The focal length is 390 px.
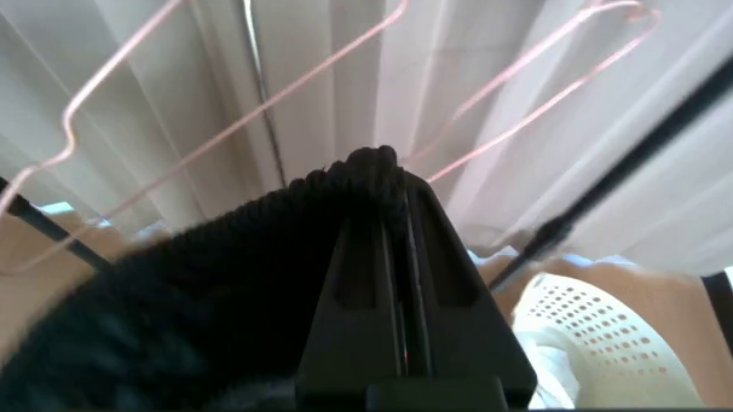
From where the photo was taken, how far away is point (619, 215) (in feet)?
3.531

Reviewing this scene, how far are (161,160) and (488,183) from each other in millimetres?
789

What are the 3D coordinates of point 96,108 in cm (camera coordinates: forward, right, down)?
(75.5, -52.8, -19.2)

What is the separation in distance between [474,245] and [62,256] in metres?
1.377

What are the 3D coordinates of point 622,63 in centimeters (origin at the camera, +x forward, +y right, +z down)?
(62.9, 41.0, -22.9)

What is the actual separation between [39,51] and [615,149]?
109.4cm

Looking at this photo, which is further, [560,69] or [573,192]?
[573,192]

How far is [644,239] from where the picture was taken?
1.215 m

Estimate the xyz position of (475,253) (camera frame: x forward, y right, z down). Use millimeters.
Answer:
(1343, 373, 160)

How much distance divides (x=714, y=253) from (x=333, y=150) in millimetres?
1239

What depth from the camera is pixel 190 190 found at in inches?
40.28

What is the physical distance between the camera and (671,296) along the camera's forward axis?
1.357 m

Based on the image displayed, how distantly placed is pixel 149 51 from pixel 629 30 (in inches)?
29.47

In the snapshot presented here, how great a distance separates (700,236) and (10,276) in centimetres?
214.0

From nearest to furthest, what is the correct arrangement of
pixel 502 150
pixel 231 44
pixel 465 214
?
1. pixel 231 44
2. pixel 502 150
3. pixel 465 214

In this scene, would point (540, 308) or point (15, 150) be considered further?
point (540, 308)

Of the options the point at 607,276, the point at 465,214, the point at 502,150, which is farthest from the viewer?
the point at 607,276

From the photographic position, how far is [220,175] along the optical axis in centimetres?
95.8

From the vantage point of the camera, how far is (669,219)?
108.3 centimetres

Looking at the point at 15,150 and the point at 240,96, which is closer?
the point at 240,96

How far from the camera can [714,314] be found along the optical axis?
4.364 feet

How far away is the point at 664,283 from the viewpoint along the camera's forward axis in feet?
4.533

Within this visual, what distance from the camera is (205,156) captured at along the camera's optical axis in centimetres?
88.7
